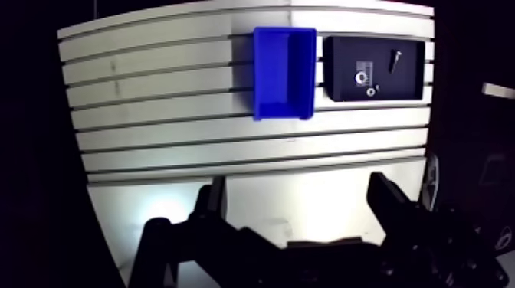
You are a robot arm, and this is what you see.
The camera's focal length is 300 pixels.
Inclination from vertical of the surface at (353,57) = 89°
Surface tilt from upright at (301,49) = 16°
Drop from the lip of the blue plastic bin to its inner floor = 71 mm
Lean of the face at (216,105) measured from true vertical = 90°
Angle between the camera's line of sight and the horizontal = 71°
